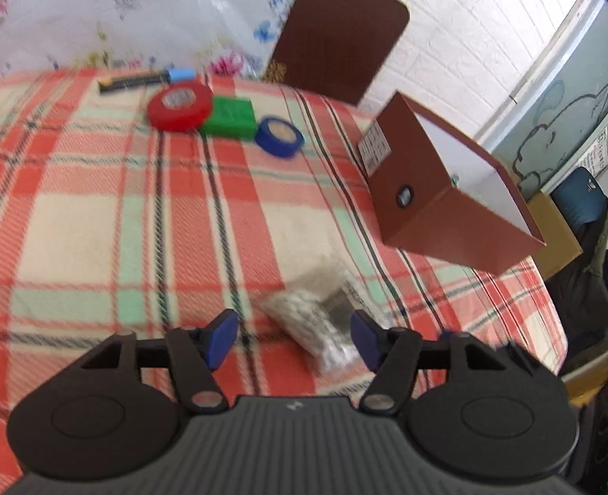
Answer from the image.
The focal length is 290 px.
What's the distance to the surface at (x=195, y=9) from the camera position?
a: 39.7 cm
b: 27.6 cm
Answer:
b: 27.6 cm
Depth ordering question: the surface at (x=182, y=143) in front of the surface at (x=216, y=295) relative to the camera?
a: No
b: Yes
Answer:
a: No
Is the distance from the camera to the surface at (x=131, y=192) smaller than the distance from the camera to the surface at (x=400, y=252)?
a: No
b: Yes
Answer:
b: Yes
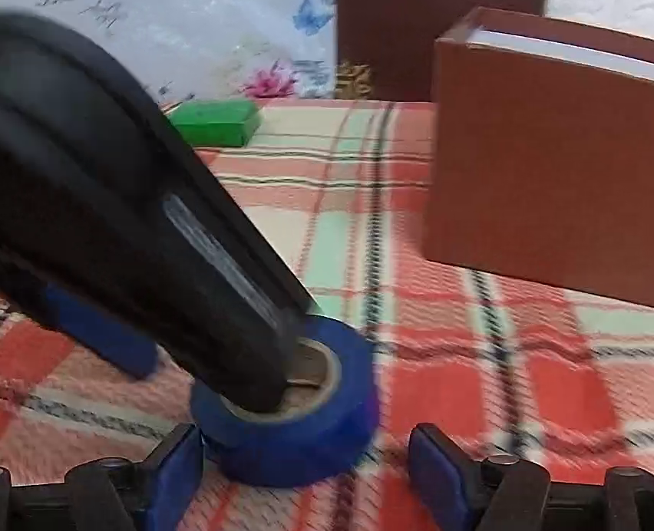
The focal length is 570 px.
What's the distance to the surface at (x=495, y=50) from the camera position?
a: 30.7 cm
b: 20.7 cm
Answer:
b: 20.7 cm
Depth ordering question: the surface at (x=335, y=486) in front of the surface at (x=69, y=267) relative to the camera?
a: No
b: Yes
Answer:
a: No
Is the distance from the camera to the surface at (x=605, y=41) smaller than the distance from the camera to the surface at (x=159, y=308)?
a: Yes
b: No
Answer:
b: No
